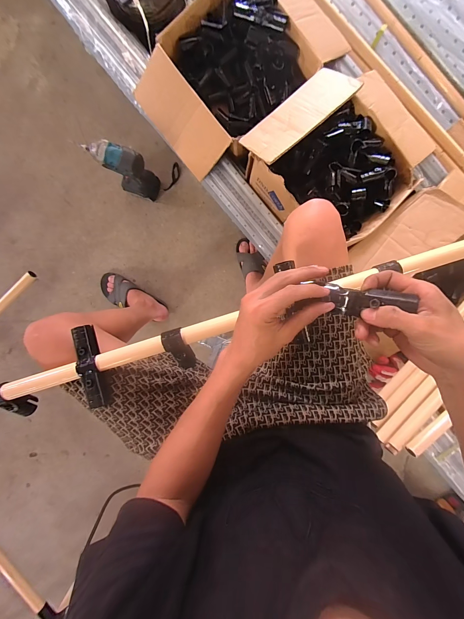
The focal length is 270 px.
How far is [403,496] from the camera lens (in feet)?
0.98

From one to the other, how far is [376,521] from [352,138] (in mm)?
764

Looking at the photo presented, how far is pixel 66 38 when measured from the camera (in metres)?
0.87

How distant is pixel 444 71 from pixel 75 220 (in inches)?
47.41

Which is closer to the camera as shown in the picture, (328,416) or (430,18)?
(328,416)

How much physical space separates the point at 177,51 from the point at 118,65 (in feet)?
0.60

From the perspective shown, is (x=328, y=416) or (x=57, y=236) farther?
(x=57, y=236)

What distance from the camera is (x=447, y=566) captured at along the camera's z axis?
0.22 meters

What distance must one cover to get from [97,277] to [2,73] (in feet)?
2.42

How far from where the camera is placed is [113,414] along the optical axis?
0.44 m

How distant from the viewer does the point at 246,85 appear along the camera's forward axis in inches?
29.40

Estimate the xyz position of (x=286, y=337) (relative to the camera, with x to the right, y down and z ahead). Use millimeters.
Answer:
(63, 32, 314)

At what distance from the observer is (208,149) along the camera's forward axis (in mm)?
711

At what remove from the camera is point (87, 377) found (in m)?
0.41

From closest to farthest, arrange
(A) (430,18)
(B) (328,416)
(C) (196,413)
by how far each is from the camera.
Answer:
(C) (196,413), (B) (328,416), (A) (430,18)

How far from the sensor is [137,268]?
942mm

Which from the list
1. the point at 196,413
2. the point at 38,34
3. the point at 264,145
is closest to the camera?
the point at 196,413

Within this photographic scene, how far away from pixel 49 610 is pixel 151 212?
1422 millimetres

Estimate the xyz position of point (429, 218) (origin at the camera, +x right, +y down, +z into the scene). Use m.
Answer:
(0.480, -0.220, 0.653)

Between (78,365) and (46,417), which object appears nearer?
(78,365)

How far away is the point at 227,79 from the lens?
0.74 meters

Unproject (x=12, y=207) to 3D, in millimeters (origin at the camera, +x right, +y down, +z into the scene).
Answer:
(-760, -352, 931)

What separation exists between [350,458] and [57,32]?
4.642 feet
